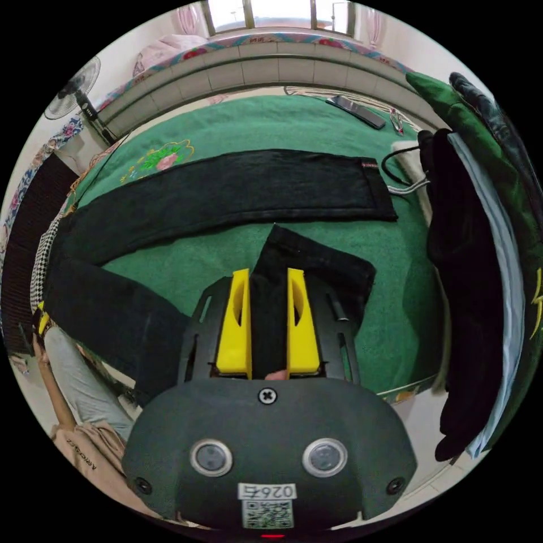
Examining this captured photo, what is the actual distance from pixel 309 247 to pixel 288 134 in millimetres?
270

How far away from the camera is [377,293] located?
181 millimetres

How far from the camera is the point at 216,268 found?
7.76 inches

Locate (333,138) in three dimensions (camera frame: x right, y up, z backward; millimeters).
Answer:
(127, 291, -254)

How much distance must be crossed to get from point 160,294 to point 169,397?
0.201 metres

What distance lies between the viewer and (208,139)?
0.271m

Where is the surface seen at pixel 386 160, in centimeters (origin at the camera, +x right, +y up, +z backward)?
(23.1, 23.5, -22.8)

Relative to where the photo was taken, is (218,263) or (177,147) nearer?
(218,263)

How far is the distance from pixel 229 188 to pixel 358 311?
0.254 m

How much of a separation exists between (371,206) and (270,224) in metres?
0.162

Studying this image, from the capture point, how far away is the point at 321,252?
189 millimetres

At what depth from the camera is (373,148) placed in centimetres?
24.7

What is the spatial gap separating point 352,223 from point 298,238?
0.086 metres

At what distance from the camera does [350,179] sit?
0.719ft

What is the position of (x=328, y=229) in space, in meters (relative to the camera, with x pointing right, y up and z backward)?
(0.073, 0.060, -0.204)

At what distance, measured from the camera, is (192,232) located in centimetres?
21.2

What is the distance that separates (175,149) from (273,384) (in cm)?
49.2

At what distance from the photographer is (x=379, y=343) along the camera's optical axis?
165mm

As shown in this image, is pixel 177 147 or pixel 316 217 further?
pixel 177 147

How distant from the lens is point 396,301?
0.581 feet
